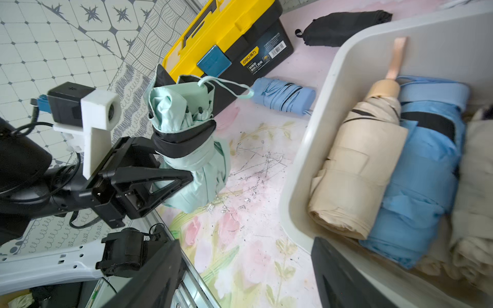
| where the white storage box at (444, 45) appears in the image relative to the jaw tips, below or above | above |
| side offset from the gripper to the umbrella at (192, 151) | 60 millimeters to the left |
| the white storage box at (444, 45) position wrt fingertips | 177 millimeters to the right, 98 millimeters up, 115 millimeters forward |
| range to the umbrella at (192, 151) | 196 millimeters |
